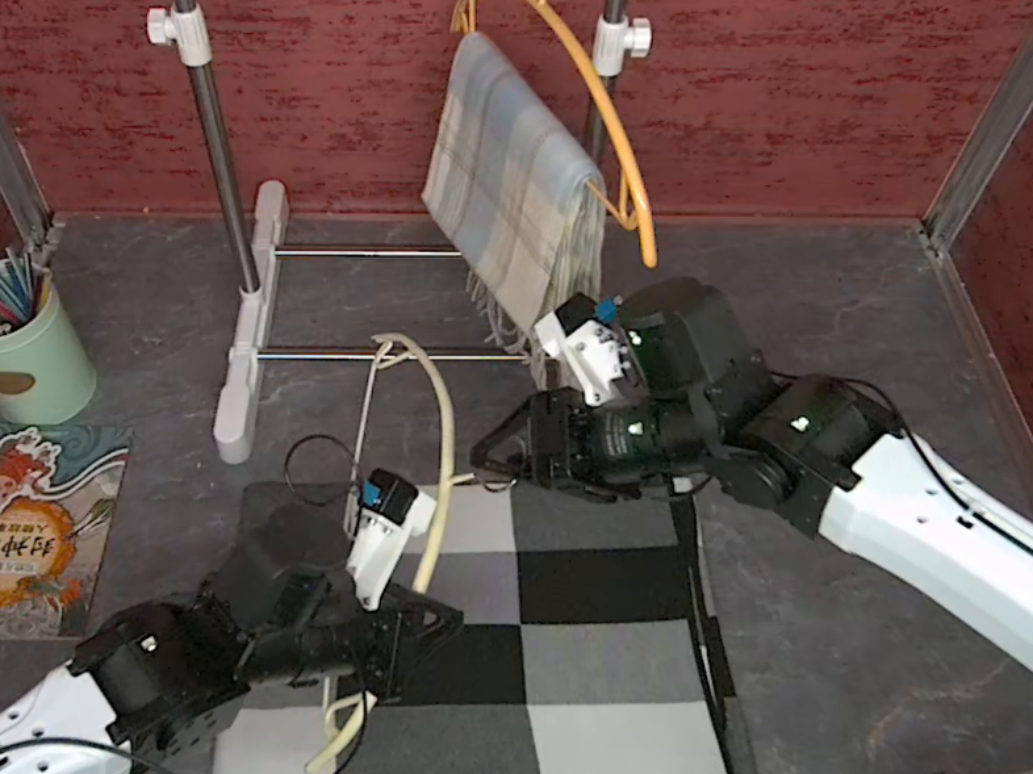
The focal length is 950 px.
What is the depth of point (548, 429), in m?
0.658
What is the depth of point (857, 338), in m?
1.127
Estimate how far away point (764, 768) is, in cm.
82.0
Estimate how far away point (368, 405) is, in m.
0.894
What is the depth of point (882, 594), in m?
0.924
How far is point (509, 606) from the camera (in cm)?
90.2
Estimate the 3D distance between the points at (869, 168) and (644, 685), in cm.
72.2
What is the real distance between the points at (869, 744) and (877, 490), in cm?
45.7
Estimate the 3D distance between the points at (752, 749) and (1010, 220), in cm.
71.7
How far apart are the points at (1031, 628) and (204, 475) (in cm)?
76.4
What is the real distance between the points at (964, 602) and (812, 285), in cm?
73.6
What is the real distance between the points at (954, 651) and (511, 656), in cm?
41.5
